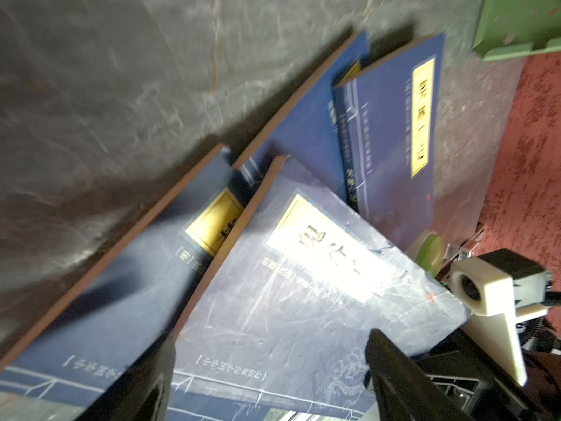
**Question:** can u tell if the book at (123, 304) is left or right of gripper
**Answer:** left

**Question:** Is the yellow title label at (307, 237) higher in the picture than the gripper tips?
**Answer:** yep

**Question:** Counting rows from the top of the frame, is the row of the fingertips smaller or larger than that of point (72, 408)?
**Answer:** smaller

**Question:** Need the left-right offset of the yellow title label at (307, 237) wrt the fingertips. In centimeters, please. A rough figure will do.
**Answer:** right by 2 cm

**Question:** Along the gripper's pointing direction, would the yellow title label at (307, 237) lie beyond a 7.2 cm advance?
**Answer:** nope

